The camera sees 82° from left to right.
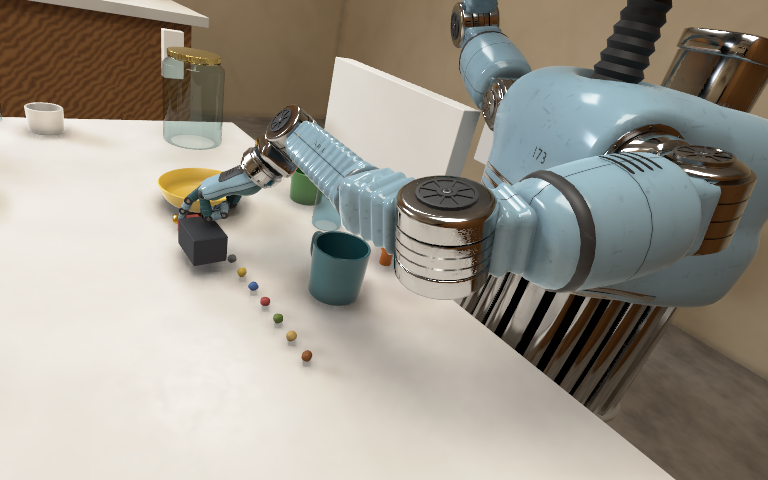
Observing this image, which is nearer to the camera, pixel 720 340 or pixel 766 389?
pixel 766 389

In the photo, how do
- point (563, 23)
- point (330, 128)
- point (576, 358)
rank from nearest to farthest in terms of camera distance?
point (576, 358)
point (330, 128)
point (563, 23)

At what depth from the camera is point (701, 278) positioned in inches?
25.04

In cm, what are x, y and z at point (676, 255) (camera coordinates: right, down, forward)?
(27.4, 1.5, 41.8)

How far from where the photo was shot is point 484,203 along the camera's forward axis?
15.14 inches

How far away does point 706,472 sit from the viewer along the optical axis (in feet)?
5.047

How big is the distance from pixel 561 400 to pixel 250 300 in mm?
460

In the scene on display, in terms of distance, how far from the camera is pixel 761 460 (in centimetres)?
164.7

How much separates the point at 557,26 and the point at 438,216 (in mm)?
2786

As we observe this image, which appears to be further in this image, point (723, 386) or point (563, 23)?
point (563, 23)

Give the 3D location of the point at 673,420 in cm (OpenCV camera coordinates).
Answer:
(112.7, 70.2, 173.4)

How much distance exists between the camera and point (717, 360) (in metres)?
2.184

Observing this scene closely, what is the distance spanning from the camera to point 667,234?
0.394 meters

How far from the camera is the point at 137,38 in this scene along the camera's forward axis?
2226 millimetres

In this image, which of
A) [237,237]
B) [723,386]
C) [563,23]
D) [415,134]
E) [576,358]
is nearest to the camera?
[576,358]

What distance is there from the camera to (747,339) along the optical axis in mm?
2161

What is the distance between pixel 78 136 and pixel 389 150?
28.46 inches

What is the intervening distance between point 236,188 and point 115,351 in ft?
0.852

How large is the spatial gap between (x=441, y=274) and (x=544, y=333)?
0.387m

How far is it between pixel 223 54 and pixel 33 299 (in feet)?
11.932

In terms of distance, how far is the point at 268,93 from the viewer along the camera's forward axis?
4.103 m

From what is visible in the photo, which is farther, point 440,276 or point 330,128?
point 330,128

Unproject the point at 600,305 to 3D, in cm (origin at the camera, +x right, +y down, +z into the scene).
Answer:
(34.4, 10.4, 70.8)
